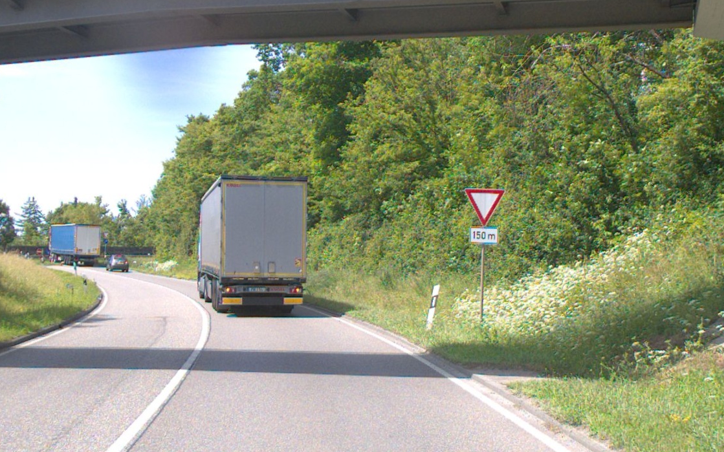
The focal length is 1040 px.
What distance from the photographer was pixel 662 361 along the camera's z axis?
1398cm

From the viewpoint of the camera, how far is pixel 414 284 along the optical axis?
3250 cm

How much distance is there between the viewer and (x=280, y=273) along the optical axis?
30.1 meters

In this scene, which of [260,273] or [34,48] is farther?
[260,273]

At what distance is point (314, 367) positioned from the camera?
15.7 meters

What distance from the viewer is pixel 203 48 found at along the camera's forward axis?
16.6 metres

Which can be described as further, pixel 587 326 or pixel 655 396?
pixel 587 326

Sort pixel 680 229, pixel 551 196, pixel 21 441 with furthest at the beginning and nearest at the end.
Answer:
pixel 551 196, pixel 680 229, pixel 21 441

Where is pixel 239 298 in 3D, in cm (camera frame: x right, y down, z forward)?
(-352, 198, 2989)

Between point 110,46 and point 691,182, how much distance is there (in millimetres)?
12935

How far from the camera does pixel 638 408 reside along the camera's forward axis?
32.8 ft

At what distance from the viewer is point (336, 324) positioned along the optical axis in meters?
26.9

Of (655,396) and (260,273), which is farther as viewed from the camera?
(260,273)

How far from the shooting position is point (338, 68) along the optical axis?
54564mm

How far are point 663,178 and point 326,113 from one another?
38.3 metres

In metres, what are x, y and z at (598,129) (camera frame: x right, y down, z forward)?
(5.42, -2.11, 24.06)

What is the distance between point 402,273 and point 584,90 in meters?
15.5

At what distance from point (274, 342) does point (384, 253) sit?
2418 cm

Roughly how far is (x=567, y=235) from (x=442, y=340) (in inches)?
271

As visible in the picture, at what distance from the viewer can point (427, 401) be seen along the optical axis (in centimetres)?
1175

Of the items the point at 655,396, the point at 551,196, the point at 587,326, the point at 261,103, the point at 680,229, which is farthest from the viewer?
the point at 261,103

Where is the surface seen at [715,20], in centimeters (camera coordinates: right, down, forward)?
(473, -261, 1408)

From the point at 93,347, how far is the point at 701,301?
11.1m
